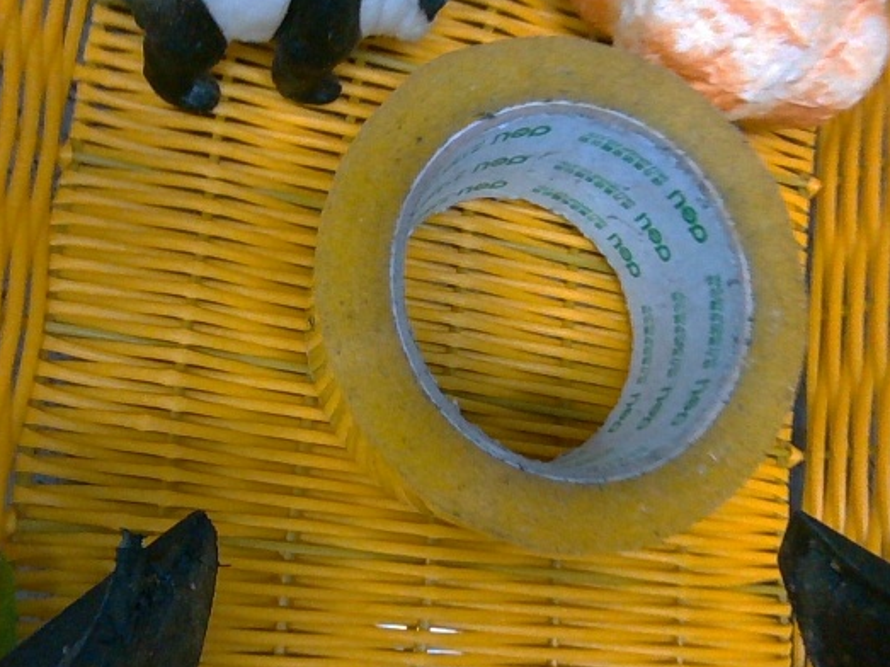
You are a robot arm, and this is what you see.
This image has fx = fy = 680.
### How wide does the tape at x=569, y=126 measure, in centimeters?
~10.8 cm

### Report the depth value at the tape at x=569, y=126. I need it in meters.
~0.150 m

